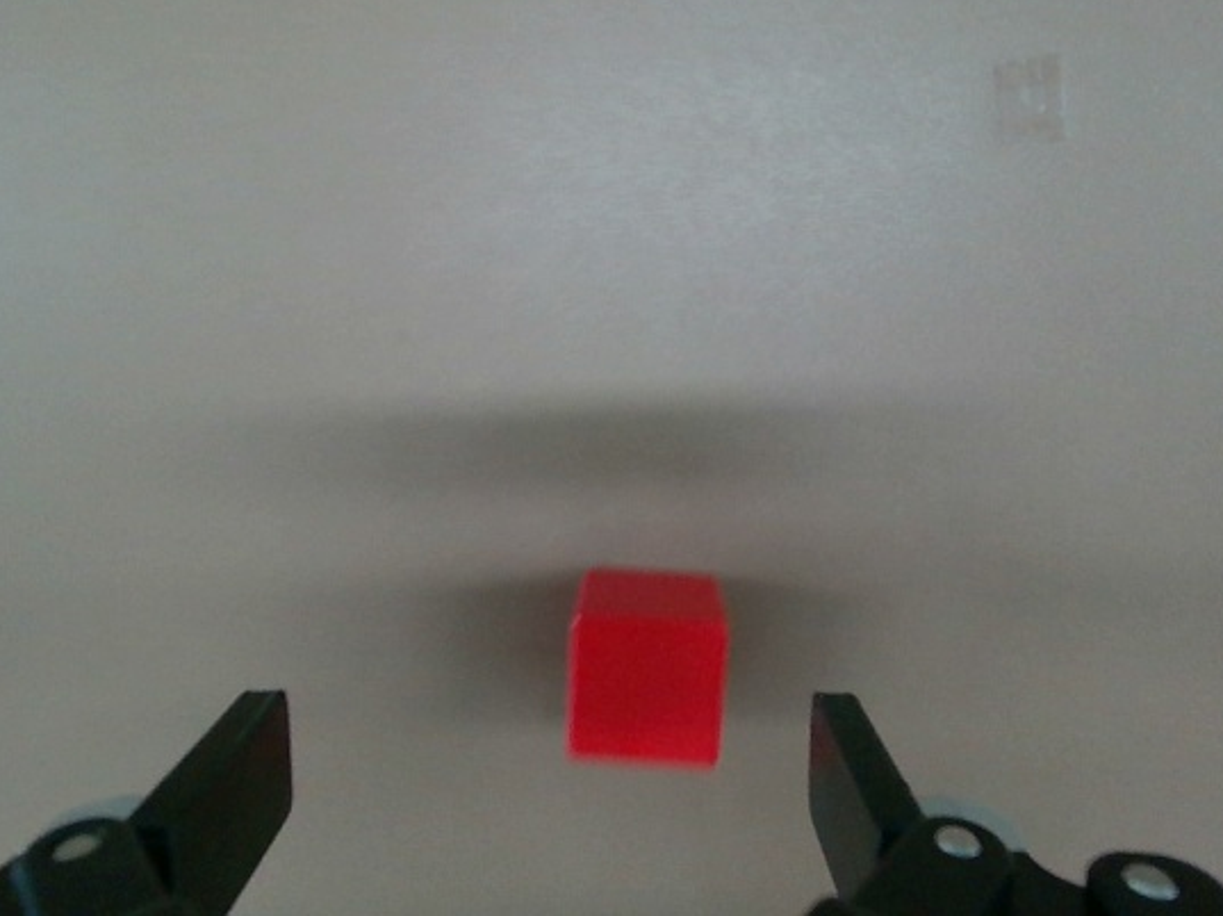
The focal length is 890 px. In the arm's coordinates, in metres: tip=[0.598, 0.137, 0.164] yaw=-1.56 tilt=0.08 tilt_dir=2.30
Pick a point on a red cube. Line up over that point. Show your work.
Red cube: pixel (645, 666)
Going straight down, the gripper lands at: (608, 484)
Gap right in the picture ≈ 0.015 m
Gap up in the picture ≈ -0.043 m
Picture right, in the arm's axes = (cos(yaw), sin(yaw)) = (cos(-1.56), sin(-1.56)) = (0.011, -1.000)
Picture up, in the arm's axes = (-sin(yaw), cos(yaw)) = (1.000, 0.011)
Move = gap right * picture right + gap up * picture up = 0.015 * (0.011, -1.000) + (-0.043) * (1.000, 0.011) = (-0.043, -0.015) m
New position = tip + move = (0.598, 0.137) + (-0.043, -0.015) = (0.555, 0.122) m
Length of the move = sqrt((-0.043)^2 + (-0.015)^2) = 0.046 m
Already lined up (within 0.02 m)? 0.046 >= 0.02, so no
